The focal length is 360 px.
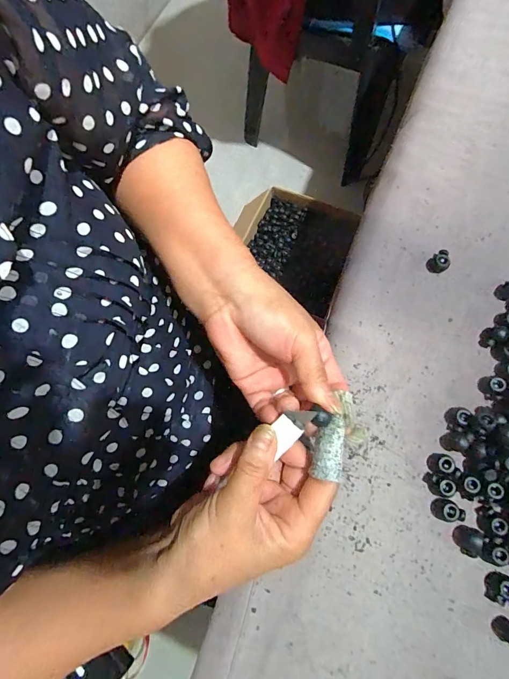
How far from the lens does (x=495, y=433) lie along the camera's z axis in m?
0.280

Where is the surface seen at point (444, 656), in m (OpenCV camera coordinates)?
(0.136, 0.227, 0.258)

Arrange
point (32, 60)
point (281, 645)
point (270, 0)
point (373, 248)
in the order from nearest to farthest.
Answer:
point (32, 60), point (281, 645), point (373, 248), point (270, 0)

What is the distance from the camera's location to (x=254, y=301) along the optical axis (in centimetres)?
24.1

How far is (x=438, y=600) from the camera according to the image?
0.267m

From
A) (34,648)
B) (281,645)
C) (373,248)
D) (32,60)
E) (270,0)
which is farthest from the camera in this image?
(270,0)

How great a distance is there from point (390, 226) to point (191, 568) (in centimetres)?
32.3

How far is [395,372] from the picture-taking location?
30.8 cm

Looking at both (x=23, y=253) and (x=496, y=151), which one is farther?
(x=496, y=151)

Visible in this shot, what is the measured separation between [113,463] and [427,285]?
30.5 cm

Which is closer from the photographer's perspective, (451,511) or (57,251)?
(57,251)

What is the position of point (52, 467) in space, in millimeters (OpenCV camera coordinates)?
(-109, 69, 195)

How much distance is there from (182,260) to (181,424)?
147 mm

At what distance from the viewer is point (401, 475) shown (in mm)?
288

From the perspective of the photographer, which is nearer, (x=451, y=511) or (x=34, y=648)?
(x=34, y=648)

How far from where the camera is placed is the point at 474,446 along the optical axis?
279mm

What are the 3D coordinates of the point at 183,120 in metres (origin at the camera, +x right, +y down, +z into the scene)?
(-0.057, -0.178, 0.292)

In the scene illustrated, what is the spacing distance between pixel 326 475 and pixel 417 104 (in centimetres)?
38.4

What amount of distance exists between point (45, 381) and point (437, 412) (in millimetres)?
287

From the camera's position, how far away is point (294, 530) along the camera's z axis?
0.741ft

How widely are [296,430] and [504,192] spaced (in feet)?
1.035

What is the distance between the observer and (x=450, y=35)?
39.6 centimetres

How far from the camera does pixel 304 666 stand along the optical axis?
26.2cm
